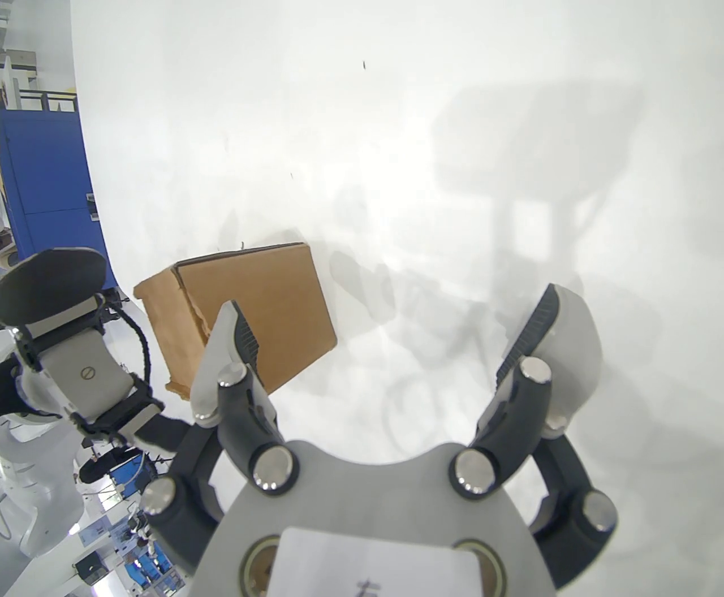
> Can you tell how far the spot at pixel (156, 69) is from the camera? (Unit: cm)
22.5 centimeters.
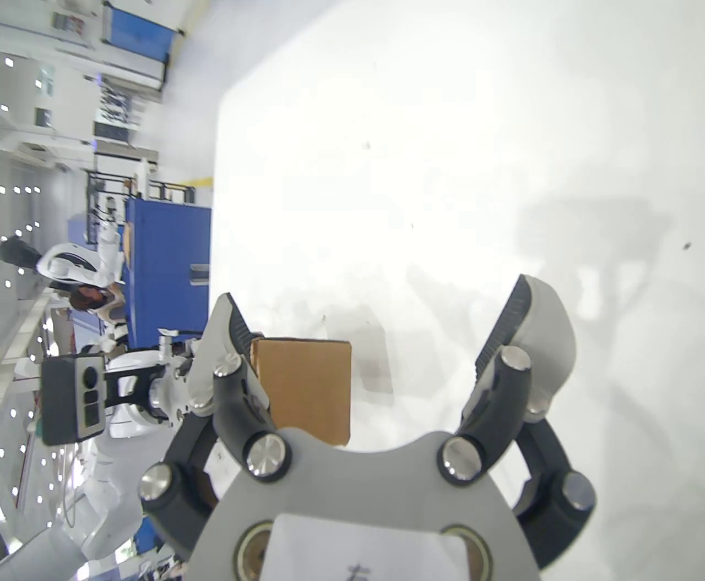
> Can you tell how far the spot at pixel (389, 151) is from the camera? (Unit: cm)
25.6 centimeters.
